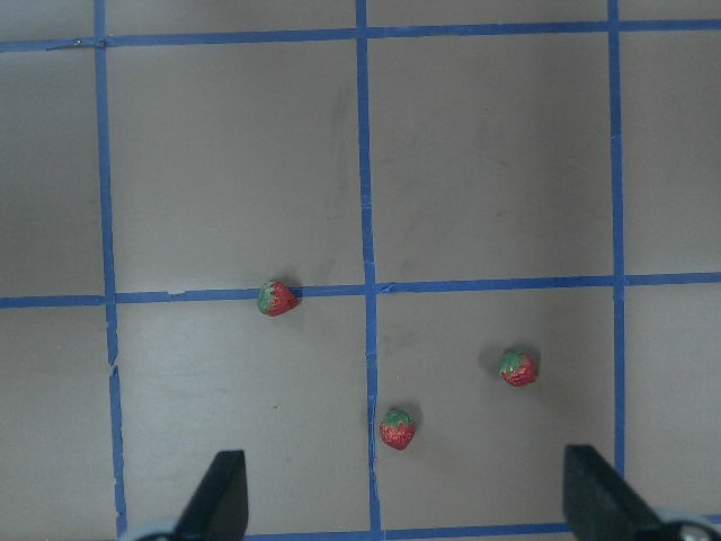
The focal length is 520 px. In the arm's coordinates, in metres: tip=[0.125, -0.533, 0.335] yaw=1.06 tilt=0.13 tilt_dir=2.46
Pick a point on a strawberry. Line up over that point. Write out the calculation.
Strawberry: pixel (397, 427)
Where the gripper would land: (371, 341)
Offset right in the image ≈ 0.021 m
Offset up in the image ≈ -0.076 m
Image right, in the arm's axes = (cos(yaw), sin(yaw)) = (cos(1.06), sin(1.06)) = (0.489, 0.872)
Image up, in the arm's axes = (-sin(yaw), cos(yaw)) = (-0.872, 0.489)
Move = offset right · image right + offset up · image up = 0.021 · (0.489, 0.872) + (-0.076) · (-0.872, 0.489) = (0.077, -0.019) m
Goal = tip + move = (0.125, -0.533) + (0.077, -0.019) = (0.202, -0.552) m
Distance to move = √(0.077² + (-0.019)²) = 0.079 m
Already lined up (within 0.02 m)? 0.079 ≥ 0.02, so no
